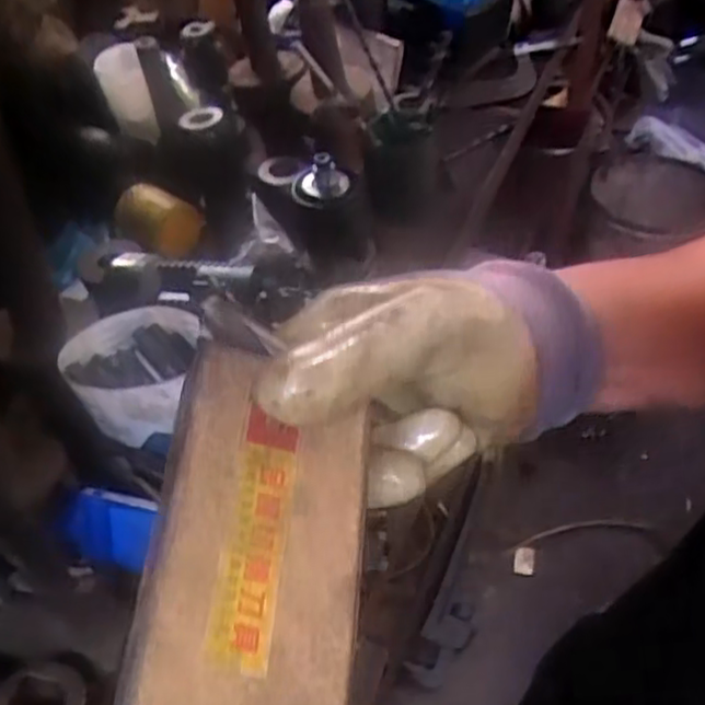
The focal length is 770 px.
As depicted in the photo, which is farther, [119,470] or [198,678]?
[119,470]

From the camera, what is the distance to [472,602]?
1493 mm

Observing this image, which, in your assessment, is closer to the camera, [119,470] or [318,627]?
[318,627]

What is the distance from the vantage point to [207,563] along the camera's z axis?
0.708 ft

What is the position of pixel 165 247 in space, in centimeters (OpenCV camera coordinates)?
(-21.4, -11.8, 90.7)

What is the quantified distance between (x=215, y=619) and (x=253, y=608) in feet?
0.037

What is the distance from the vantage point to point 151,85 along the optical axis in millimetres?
890

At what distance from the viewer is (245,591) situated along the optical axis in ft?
0.709

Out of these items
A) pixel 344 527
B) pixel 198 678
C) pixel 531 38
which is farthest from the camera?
pixel 531 38

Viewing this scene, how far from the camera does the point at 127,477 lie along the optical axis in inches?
24.45

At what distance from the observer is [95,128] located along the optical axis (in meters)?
0.935

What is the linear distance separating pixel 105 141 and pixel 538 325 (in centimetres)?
77.2

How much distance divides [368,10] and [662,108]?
6.372 ft

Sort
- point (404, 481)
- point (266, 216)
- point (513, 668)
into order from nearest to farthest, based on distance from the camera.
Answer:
1. point (404, 481)
2. point (266, 216)
3. point (513, 668)

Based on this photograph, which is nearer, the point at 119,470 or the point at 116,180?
the point at 119,470

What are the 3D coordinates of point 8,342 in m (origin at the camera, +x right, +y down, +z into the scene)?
(-0.286, -0.007, 0.658)

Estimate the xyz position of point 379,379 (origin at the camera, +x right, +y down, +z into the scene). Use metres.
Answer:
(0.009, 0.009, 0.243)

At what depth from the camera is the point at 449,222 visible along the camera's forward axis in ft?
3.184

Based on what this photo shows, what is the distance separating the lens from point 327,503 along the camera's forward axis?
239mm

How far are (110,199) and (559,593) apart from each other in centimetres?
114.6

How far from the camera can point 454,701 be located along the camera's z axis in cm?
136.8

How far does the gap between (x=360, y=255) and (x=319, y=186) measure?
3.37 inches
